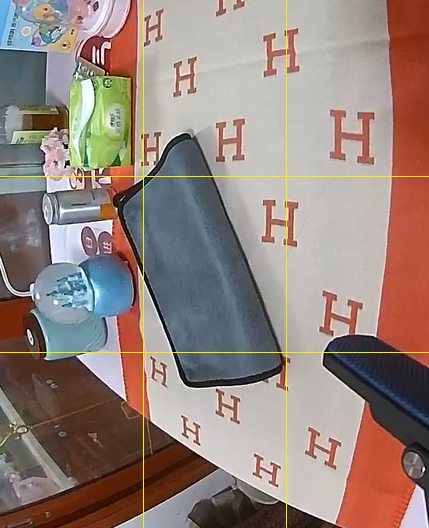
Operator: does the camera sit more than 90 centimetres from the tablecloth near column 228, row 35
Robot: No.
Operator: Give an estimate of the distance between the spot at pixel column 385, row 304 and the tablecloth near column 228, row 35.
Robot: About 33.1 centimetres apart.
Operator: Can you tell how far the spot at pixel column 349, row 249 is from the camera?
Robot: Close to 36.3 centimetres.
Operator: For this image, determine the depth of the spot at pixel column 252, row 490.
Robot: 148.8 centimetres.
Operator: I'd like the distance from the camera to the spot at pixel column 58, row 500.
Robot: Somewhere near 106.9 centimetres.
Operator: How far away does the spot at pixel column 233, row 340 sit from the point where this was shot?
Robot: Looks like 47.1 centimetres.
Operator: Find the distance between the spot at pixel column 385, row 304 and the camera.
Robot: Maybe 34.8 centimetres.
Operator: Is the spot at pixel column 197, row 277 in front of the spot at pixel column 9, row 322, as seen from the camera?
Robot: Yes.
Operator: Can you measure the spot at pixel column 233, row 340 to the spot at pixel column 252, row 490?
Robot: My estimate is 133.5 centimetres.
